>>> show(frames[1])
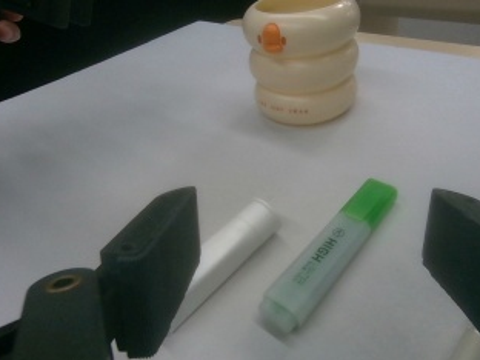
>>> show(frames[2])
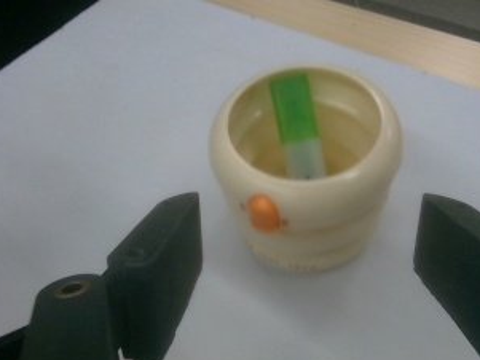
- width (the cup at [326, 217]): 9.2 centimeters
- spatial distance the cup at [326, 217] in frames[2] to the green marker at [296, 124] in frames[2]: 5.5 centimeters
